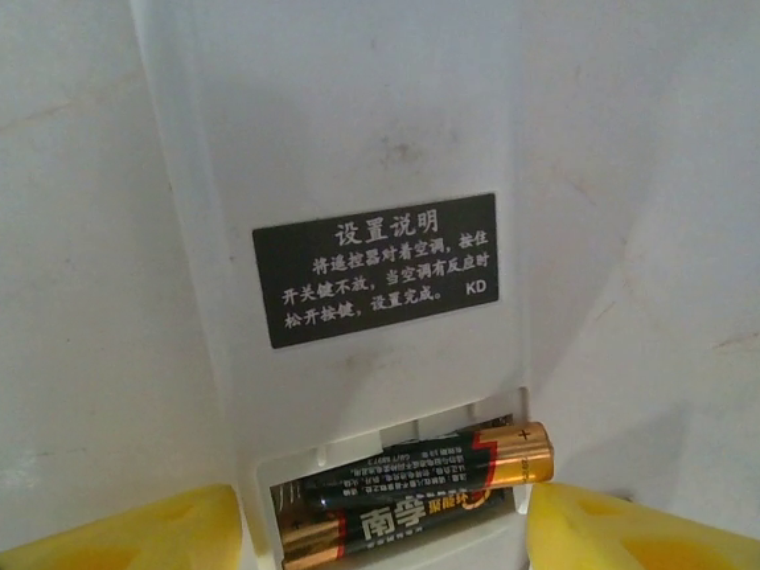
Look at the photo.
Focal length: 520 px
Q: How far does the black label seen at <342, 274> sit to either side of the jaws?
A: Left by 0.6 cm
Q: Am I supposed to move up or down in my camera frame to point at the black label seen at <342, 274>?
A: Up
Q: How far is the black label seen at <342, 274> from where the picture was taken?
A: Roughly 7.4 cm
